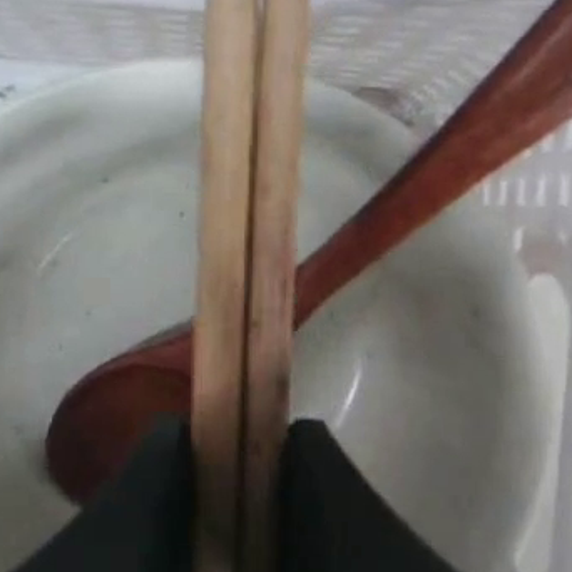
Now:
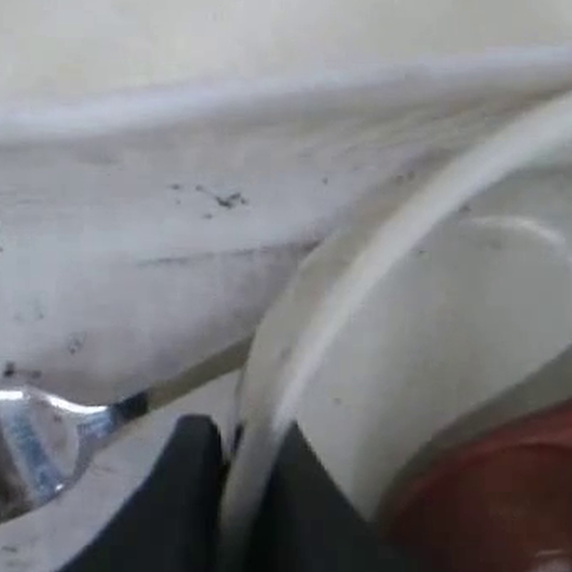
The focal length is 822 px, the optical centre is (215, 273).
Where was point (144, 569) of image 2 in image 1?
on the gripper
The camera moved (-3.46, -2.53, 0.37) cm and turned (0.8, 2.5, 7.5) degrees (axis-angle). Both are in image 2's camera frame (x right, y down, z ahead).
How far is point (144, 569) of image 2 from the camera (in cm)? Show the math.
Same point in image 1: it moves with the camera, so can't triangulate
Estimated depth ≈ 7.5 cm
